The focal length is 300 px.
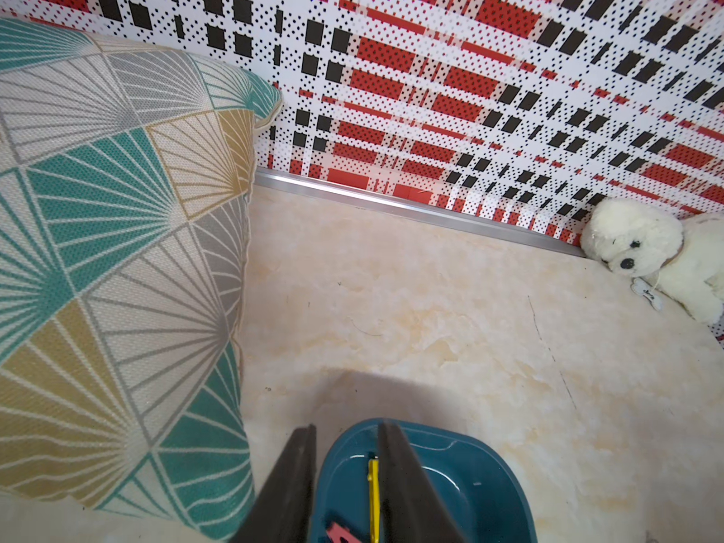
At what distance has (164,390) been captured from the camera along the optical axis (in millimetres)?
147

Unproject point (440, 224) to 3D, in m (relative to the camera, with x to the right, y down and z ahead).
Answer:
(0.130, -0.075, 0.522)

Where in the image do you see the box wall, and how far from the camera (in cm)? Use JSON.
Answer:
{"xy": [469, 479], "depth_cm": 27.9}

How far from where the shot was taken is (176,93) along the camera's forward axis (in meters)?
0.236

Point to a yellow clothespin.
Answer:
(373,493)

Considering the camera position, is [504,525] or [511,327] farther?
[511,327]

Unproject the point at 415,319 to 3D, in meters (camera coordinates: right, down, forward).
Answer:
(0.065, 0.056, 0.387)

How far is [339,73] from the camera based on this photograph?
381 millimetres

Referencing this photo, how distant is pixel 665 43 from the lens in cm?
36.8

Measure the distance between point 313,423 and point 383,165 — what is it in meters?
0.372

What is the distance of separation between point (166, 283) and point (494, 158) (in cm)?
48.8

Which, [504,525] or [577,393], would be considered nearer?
[504,525]

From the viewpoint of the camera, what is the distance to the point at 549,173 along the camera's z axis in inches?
20.45

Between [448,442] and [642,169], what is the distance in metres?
0.529

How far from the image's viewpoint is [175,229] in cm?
18.4

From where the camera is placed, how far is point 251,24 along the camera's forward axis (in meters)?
0.335

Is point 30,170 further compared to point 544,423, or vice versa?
point 544,423

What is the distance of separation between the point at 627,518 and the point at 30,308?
521 millimetres

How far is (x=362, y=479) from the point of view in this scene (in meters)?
0.273
